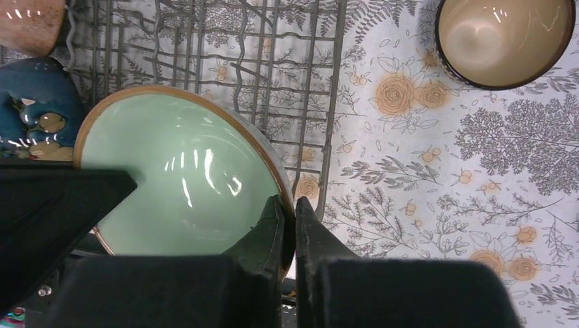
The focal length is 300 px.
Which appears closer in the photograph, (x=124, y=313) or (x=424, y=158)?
(x=124, y=313)

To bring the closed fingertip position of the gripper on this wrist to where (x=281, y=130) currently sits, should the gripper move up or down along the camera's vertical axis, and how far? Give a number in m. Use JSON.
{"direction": "up", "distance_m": 0.061}

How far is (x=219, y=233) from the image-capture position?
7.02 inches

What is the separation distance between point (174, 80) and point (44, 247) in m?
0.251

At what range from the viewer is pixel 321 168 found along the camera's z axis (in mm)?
341

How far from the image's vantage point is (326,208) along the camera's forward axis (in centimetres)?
34.6

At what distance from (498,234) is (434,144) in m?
0.125

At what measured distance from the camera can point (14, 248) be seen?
129mm

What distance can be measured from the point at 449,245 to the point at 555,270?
11.7 centimetres

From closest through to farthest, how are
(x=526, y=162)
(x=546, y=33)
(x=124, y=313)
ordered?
1. (x=124, y=313)
2. (x=546, y=33)
3. (x=526, y=162)

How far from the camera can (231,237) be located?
17.6cm

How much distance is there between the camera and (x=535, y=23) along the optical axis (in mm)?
263

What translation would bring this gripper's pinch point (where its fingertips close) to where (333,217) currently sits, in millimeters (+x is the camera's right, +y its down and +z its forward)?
(49, 40, 197)

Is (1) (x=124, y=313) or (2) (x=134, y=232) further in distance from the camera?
(2) (x=134, y=232)

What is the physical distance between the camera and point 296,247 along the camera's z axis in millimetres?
84

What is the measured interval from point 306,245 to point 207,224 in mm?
111

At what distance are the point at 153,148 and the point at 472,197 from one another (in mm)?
326

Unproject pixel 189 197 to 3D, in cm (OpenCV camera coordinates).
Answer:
(-6.2, 1.8, 17.9)

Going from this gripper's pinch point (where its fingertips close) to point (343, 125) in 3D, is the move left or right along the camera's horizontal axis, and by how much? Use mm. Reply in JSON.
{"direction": "right", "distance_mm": 59}

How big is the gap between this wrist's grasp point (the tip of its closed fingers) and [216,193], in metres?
0.053

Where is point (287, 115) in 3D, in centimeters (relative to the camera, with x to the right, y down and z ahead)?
(-0.5, -5.8, 33.5)

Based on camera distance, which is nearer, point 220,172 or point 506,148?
point 220,172

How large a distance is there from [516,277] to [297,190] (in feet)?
0.877

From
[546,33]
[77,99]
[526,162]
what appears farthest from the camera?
[526,162]

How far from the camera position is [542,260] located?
1.070ft

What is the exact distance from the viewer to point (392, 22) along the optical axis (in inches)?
12.47

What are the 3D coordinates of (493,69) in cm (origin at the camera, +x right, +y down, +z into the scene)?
(19.8, -9.7, 28.8)
